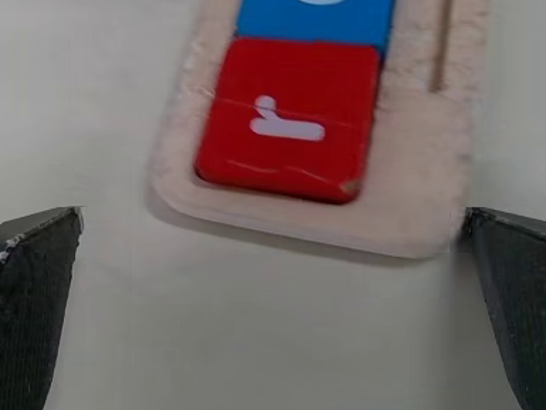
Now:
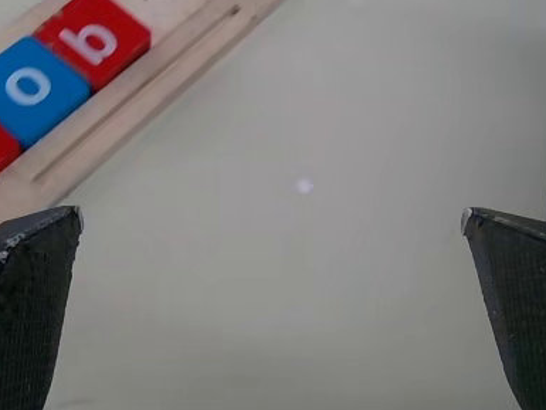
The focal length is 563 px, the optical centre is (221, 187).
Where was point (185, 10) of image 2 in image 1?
out of view
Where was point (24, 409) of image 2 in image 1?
on the gripper
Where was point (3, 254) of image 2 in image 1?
on the gripper
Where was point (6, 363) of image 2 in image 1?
on the gripper
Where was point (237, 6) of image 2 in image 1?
out of view
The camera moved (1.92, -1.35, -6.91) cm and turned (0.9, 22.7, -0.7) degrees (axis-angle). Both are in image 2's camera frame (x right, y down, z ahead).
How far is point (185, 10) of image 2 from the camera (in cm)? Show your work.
In image 1: out of view, so can't triangulate
Depth by eye ≈ 21.9 cm
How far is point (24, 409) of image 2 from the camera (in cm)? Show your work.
In image 1: it moves with the camera, so can't triangulate
Depth by eye ≈ 7.5 cm
